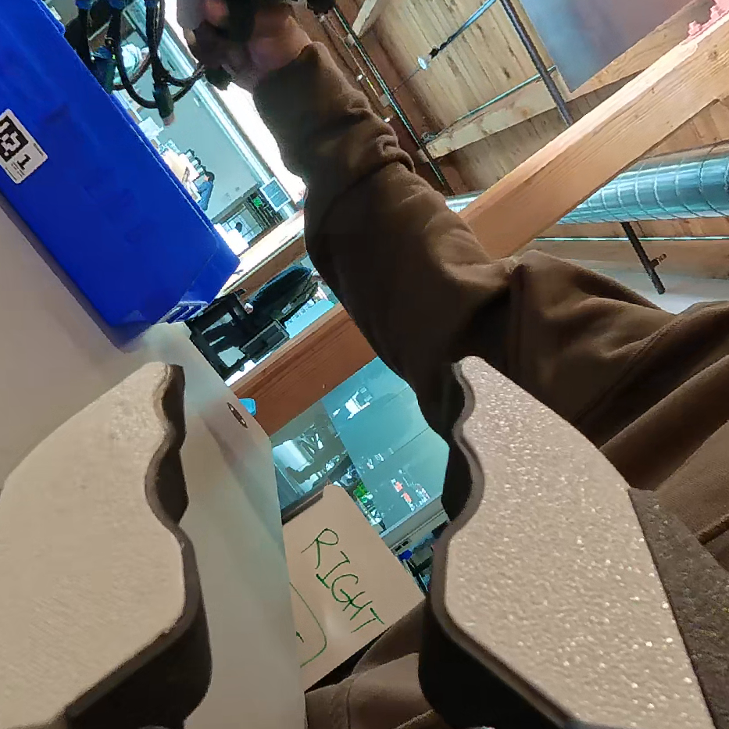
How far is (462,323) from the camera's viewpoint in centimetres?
48.7

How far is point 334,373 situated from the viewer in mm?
1934

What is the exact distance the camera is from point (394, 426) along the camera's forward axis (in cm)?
458.9

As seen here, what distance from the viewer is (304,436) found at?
468.2cm

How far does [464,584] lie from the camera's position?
7.5cm

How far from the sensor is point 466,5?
462.1 cm
